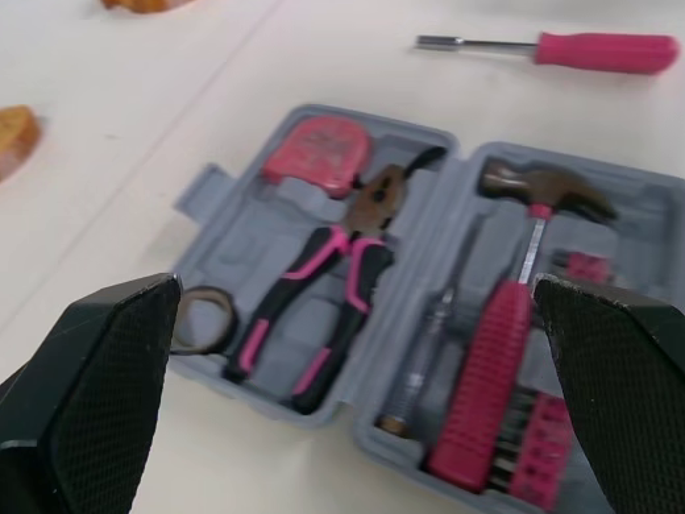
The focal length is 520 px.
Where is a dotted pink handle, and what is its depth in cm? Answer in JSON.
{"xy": [598, 53], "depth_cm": 35.9}
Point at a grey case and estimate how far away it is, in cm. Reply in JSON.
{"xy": [256, 222], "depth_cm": 32.1}
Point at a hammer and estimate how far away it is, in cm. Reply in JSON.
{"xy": [461, 456], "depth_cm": 21.9}
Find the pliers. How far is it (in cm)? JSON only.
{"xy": [356, 239], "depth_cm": 29.7}
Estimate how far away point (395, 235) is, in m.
0.294
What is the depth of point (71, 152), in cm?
41.6
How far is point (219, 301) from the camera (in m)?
0.294
